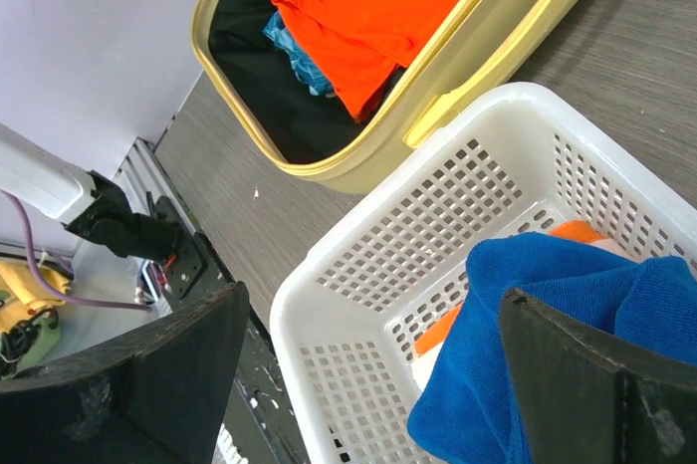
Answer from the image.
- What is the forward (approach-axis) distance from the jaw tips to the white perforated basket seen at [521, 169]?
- ~0.164 m
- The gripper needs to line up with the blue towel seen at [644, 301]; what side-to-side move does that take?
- 0.117 m right
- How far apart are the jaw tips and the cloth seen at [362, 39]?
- ~0.362 m
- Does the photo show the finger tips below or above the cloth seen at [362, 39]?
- below
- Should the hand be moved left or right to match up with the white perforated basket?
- right
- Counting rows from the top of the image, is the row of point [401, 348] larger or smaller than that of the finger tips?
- larger
